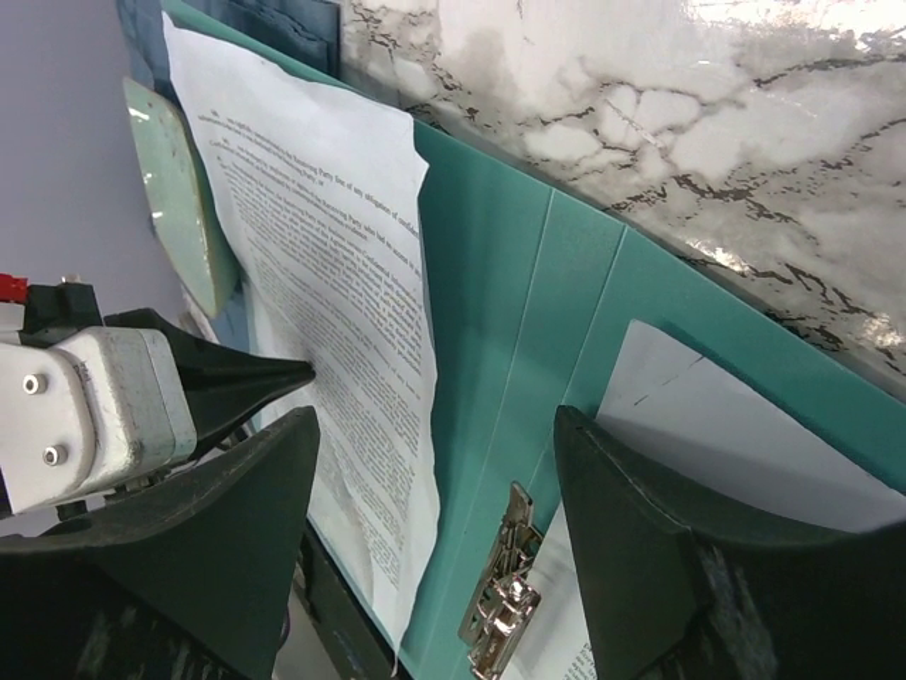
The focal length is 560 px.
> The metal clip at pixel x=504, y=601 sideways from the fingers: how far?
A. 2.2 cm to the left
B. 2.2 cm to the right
B.
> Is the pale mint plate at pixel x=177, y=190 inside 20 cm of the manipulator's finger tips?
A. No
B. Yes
A.
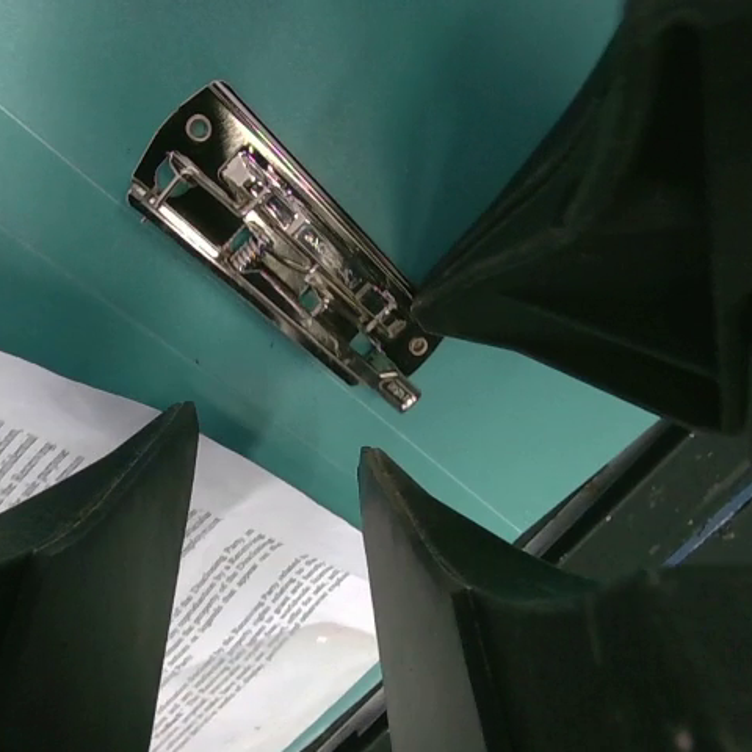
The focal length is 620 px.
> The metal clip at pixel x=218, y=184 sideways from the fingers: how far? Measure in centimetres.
1.2 cm to the left
